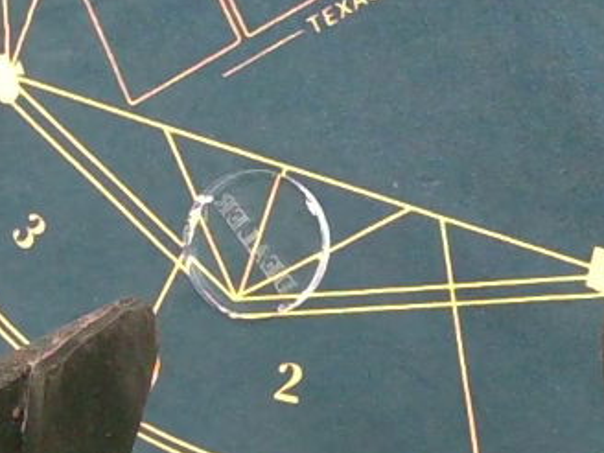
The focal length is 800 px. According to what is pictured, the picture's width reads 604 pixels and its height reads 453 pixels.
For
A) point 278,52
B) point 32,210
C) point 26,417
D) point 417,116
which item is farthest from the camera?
point 32,210

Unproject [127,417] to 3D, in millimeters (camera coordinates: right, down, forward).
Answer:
(-29, 32, 141)

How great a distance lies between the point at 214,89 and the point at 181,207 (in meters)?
0.05

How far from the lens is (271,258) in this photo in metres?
0.35

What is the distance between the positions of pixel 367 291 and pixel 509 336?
0.06 metres

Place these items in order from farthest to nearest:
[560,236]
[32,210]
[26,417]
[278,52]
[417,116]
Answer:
[32,210] > [278,52] > [417,116] > [560,236] > [26,417]

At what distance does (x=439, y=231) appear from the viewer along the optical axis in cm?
32.4

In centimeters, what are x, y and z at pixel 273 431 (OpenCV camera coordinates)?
(-1.1, 8.7, 34.4)

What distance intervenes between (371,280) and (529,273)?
66 mm

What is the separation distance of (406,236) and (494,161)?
48 millimetres

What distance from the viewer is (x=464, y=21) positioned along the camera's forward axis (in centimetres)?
32.4

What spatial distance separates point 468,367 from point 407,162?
8.7cm

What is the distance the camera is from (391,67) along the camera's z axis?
0.33m

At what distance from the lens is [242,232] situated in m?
0.35

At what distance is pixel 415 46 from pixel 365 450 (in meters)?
0.17

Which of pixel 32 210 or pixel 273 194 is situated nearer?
pixel 273 194

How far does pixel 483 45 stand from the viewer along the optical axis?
32.1 cm

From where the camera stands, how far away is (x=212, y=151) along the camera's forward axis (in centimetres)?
36.1

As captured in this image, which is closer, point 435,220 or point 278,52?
point 435,220

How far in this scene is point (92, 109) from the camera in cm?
38.2

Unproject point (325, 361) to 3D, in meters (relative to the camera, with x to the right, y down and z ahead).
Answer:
(0.011, 0.057, 0.338)

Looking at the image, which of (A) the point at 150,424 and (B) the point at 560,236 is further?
(A) the point at 150,424

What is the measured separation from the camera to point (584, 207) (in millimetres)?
303
